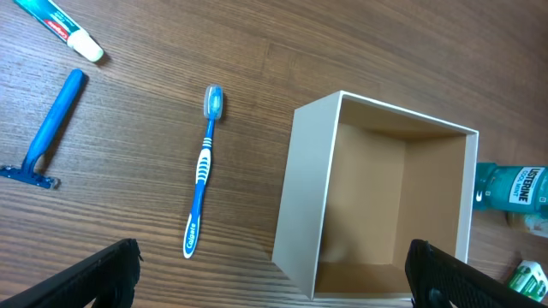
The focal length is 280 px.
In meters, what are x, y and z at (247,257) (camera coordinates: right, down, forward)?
(-0.030, 0.118, 0.319)

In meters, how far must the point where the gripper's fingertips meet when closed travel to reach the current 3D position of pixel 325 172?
0.155

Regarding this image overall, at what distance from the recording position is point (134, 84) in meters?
0.284

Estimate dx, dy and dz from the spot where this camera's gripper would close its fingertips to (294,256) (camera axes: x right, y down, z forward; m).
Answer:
(0.020, 0.065, 0.176)

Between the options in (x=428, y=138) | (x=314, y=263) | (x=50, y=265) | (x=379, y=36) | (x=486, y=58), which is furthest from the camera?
(x=486, y=58)

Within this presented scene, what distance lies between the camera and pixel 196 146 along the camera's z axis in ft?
0.996

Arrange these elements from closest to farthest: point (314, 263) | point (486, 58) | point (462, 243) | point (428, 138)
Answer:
point (314, 263) → point (462, 243) → point (428, 138) → point (486, 58)

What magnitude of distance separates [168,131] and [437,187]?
32.4 cm

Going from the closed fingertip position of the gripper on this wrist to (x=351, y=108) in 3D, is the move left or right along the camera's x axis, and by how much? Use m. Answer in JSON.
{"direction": "right", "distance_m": 0.080}

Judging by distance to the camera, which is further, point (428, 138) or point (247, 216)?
point (428, 138)

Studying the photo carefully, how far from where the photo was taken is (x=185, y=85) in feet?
0.990

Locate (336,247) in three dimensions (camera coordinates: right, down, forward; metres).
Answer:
(0.081, 0.120, 0.358)

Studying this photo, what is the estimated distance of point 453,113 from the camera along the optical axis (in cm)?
43.8

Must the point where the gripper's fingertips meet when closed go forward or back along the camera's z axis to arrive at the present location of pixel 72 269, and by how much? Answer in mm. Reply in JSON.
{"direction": "back", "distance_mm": 26}

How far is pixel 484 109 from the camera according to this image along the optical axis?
464 millimetres

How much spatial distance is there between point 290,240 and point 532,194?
318mm

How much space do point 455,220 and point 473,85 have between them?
0.269 metres

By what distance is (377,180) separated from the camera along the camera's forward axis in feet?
1.254

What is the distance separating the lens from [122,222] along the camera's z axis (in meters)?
0.277

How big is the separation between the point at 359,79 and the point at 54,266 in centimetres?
40.1

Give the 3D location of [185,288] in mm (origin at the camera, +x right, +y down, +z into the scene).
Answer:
(-95, 143, 295)

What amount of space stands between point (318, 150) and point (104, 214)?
21.9 cm

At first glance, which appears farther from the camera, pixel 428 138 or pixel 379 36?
pixel 379 36

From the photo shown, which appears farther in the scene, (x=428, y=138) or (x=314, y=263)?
(x=428, y=138)

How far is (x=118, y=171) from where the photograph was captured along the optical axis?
0.910 ft

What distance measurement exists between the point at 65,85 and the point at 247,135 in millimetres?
180

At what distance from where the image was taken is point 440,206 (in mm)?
333
